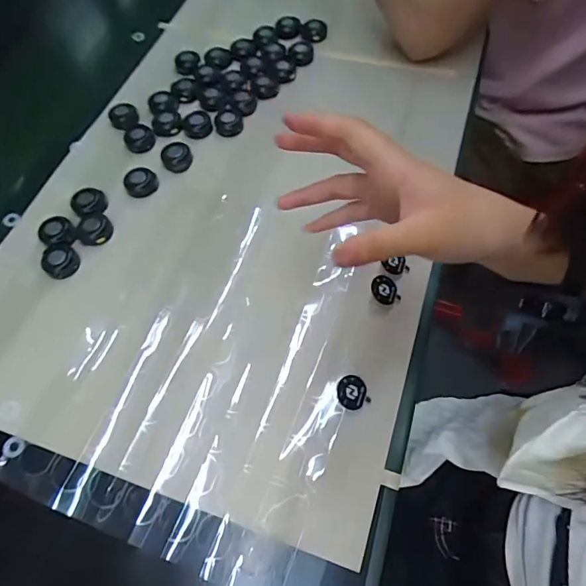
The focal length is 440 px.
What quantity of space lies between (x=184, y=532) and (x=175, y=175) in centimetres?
29.9

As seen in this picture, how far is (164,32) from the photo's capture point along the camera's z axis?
0.536 metres

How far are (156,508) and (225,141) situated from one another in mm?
332

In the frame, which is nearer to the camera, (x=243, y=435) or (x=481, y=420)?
(x=243, y=435)

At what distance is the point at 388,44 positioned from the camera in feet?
1.637

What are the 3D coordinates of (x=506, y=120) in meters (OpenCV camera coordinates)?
(0.277, -0.224, 0.568)

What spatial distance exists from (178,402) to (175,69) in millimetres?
370

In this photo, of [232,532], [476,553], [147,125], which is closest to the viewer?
[232,532]

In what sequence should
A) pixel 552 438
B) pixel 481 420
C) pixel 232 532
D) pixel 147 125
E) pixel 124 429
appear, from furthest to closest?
1. pixel 147 125
2. pixel 481 420
3. pixel 124 429
4. pixel 232 532
5. pixel 552 438

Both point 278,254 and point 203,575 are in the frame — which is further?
point 278,254

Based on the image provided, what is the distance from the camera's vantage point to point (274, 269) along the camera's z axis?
0.360 m

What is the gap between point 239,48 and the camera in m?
0.490

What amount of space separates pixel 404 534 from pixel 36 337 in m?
0.360

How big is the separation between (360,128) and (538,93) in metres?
0.419

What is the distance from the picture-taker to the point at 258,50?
0.496m

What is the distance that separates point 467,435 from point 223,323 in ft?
0.756

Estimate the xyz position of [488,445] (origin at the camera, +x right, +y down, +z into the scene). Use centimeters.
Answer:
(16.0, 12.4, 35.8)

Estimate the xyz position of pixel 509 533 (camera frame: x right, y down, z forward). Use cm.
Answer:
(15.7, 17.5, 31.7)

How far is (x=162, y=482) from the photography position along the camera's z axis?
298 mm

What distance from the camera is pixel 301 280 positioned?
354mm

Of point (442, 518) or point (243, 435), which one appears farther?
point (442, 518)

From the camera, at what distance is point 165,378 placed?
333 millimetres

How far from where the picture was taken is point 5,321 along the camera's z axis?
35.6cm
